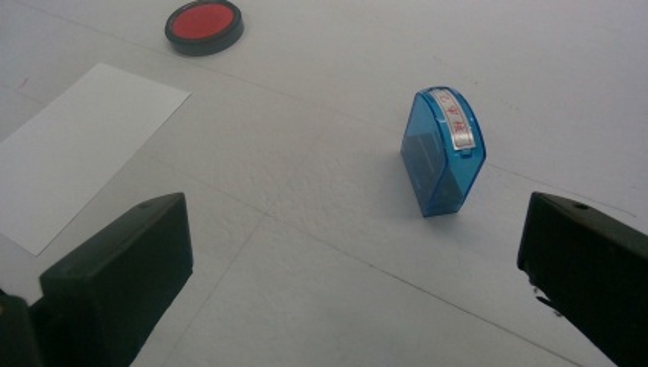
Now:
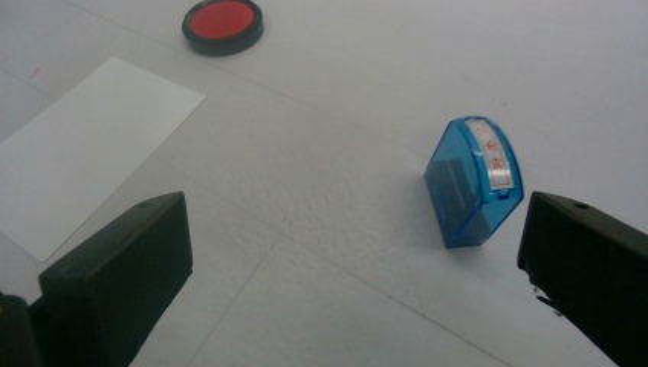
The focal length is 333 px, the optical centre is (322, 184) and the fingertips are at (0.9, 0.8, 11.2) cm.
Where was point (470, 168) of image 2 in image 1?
[436, 137]
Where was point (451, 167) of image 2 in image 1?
[422, 140]
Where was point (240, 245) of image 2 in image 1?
[226, 227]
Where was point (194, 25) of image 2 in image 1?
[176, 28]
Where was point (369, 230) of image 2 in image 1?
[349, 205]
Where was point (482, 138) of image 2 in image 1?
[444, 104]
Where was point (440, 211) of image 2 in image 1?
[416, 182]
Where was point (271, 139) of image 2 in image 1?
[253, 129]
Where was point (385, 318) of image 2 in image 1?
[367, 285]
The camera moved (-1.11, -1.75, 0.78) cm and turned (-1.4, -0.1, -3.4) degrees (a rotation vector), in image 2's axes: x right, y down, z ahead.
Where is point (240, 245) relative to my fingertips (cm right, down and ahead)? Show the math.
Same point in image 1: (226, 227)
Lens distortion: small
With the camera's turn undone = (226, 227) rotated by (1.4, 0.1, 3.4) degrees = (225, 213)
Shift in y = 213 - 245 = -32 px
Pixels from centre = 213 - 184 = 29 px
Depth = (focal length * move down - pixels from centre * move ahead) / shift = (333 * (-1.75) - 29 * 0.78) / (-32) = (-582.75 - 22.62) / (-32) = -605.37 / (-32) = 18.9 cm
Right of the camera = (x - centre x) * depth / focal length = (240 - 322) * 18.9 / 333 = -4.7 cm
Down from the camera = (y - centre y) * depth / focal length = (245 - 184) * 18.9 / 333 = 3.5 cm
From the fingertips = (right, down, depth) - fingertips = (-4.7, 3.5, 18.9) - (0.9, 0.8, 11.2) = (-5.6, 2.7, 7.7) cm
Would closing now pinch that exact spot? no
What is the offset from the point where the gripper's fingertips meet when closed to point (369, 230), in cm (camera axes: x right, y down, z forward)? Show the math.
Same point in image 1: (349, 205)
Lens distortion: small
With the camera's turn undone = (349, 205) rotated by (1.4, 0.1, 3.4) degrees = (348, 198)
Shift in y = 198 - 230 = -32 px
Pixels from centre = 198 - 184 = 14 px
Depth = (focal length * move down - pixels from centre * move ahead) / shift = (333 * (-1.75) - 14 * 0.78) / (-32) = (-582.75 - 10.92) / (-32) = -593.67 / (-32) = 18.6 cm
Right of the camera = (x - centre x) * depth / focal length = (369 - 322) * 18.6 / 333 = 2.6 cm
Down from the camera = (y - centre y) * depth / focal length = (230 - 184) * 18.6 / 333 = 2.6 cm
From the fingertips = (right, down, depth) - fingertips = (2.6, 2.6, 18.6) - (0.9, 0.8, 11.2) = (1.7, 1.8, 7.4) cm
Would closing now pinch that exact spot? no
